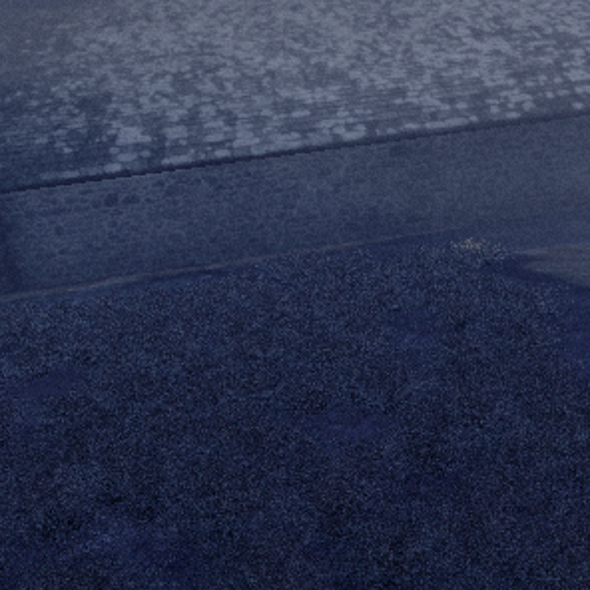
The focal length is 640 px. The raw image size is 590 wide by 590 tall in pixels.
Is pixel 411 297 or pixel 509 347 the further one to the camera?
pixel 411 297

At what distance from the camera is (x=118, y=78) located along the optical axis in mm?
19133

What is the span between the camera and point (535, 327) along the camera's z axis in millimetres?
9786

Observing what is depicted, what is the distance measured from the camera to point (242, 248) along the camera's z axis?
18.5 metres

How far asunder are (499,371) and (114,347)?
20.2 ft

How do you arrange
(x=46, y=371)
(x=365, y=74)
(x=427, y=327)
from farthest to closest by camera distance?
(x=365, y=74), (x=427, y=327), (x=46, y=371)

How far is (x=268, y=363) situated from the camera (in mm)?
9071

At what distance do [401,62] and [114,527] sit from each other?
59.5 feet

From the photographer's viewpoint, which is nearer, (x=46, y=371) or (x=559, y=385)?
(x=559, y=385)

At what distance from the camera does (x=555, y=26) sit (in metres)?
22.3

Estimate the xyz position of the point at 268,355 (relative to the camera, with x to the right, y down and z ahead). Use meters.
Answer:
(-0.42, 0.87, 8.94)

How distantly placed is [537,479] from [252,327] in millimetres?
5396

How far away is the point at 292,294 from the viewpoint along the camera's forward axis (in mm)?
12187

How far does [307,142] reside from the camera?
1826cm

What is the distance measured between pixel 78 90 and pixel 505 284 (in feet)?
44.7

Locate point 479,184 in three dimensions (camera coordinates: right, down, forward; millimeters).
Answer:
(5308, -3229, 19871)

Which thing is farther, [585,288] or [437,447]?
[585,288]

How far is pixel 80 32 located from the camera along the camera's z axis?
20.2m

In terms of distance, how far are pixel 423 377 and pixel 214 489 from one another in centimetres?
337

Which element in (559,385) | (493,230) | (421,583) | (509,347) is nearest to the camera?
(421,583)

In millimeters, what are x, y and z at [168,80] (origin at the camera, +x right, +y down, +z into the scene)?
(-3921, -6461, 19259)

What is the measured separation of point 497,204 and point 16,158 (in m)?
14.1

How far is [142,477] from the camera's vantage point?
5.57 m
